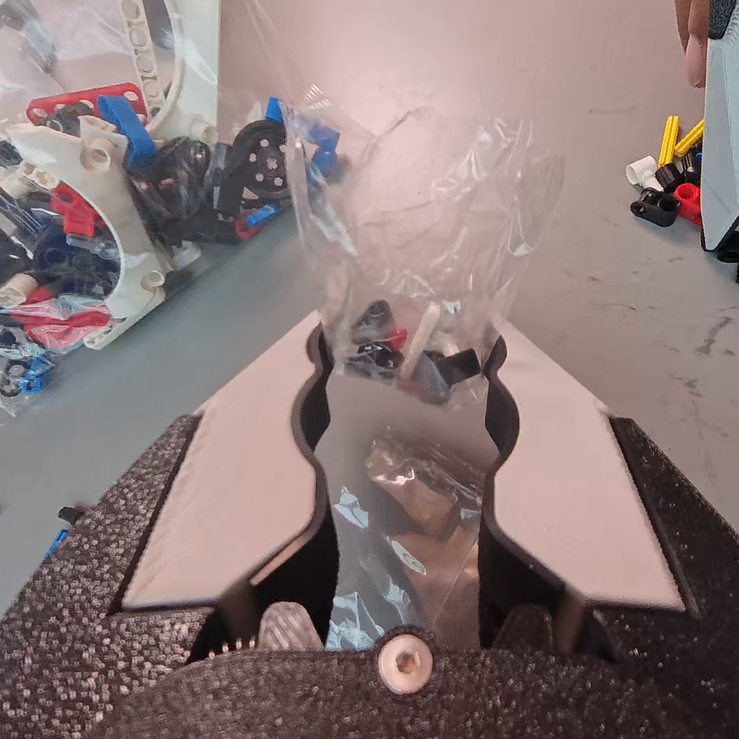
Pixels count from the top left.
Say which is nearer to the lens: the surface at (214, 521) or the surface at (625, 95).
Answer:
surface at (214, 521)
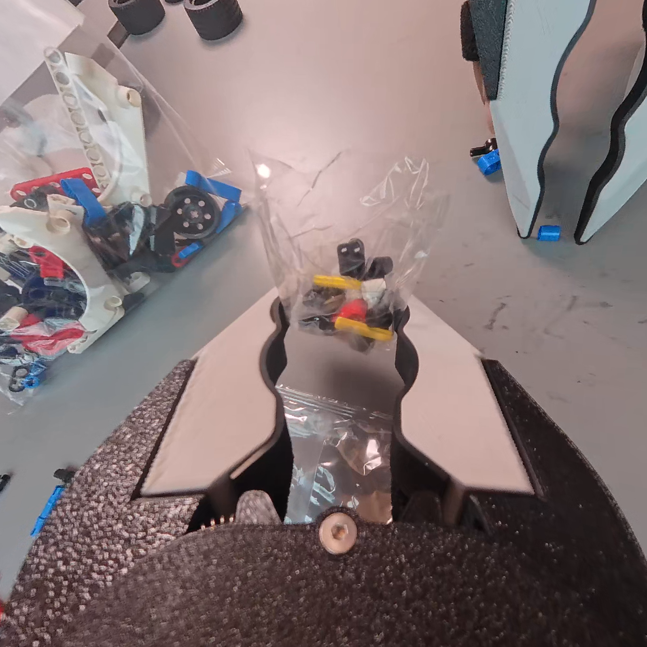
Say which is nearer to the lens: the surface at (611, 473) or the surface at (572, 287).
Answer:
surface at (611, 473)
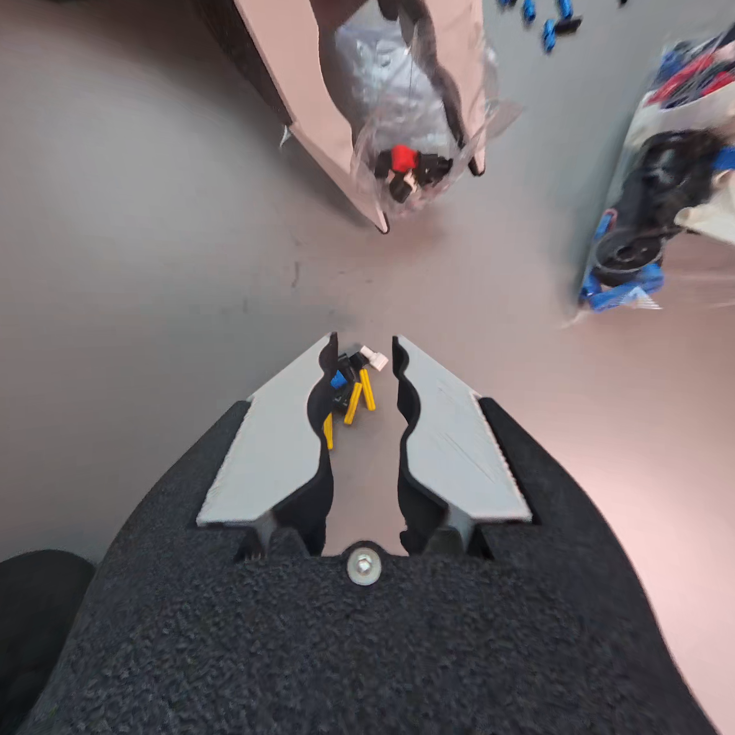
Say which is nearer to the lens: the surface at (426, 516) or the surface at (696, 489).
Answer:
surface at (426, 516)
